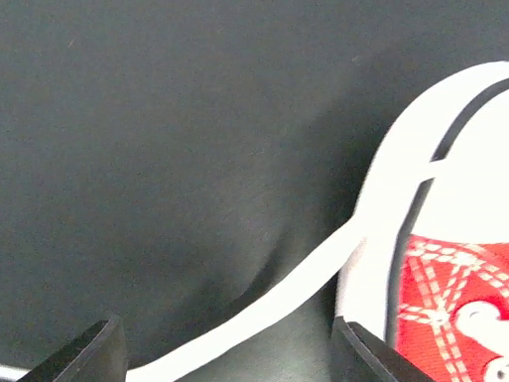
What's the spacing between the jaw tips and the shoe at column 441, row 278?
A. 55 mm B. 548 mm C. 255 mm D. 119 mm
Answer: A.
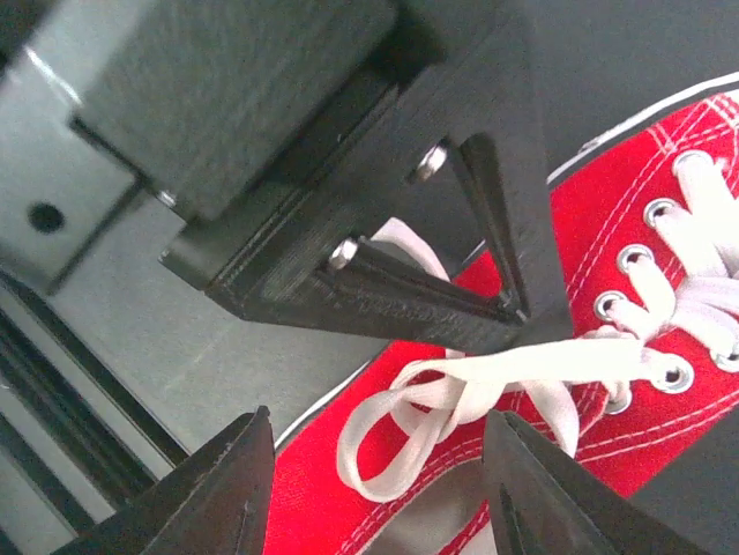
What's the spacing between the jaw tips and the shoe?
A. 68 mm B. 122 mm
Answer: A.
